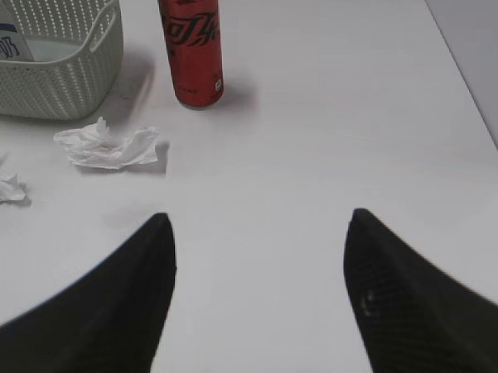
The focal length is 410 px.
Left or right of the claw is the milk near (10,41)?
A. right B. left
B.
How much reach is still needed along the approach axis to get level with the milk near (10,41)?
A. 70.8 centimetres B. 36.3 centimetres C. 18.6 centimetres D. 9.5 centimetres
B.
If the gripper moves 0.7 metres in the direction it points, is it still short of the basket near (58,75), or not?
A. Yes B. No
B.
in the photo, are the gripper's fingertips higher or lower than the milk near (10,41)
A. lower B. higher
A.
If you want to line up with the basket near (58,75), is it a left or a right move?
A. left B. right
A.
